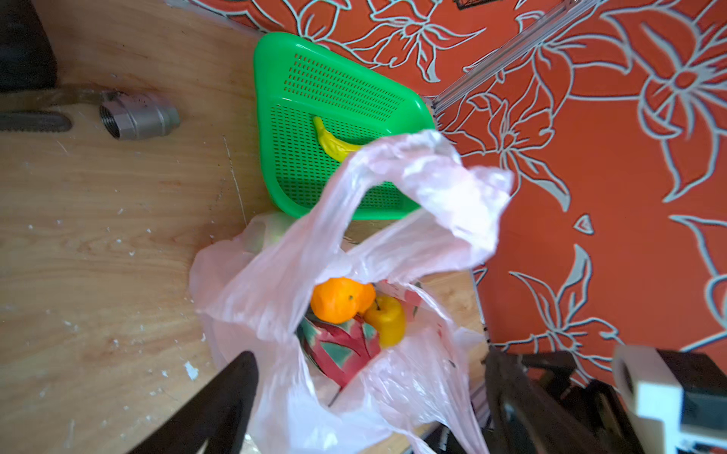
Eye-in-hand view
Q1. If the frame were rotated by one half-turn, where would the orange located at (342, 297) sit relative to the metal fitting located at (137, 117), right or left?
A1. Left.

Q2. Zoomed in at the bottom of this image and scrolling up, which of the metal fitting located at (137, 117) or the orange located at (342, 297) comes into view first?
A2. The orange.

Q3. If columns are counted from the image's right edge, is the orange located at (342, 297)'s column number minus the metal fitting located at (137, 117)'s negative or positive?
A3. Negative.

Q4. If the photo were flipped upside down, which of the metal fitting located at (137, 117) or the orange located at (342, 297) would end up nearer the top edge?
A4. The orange.

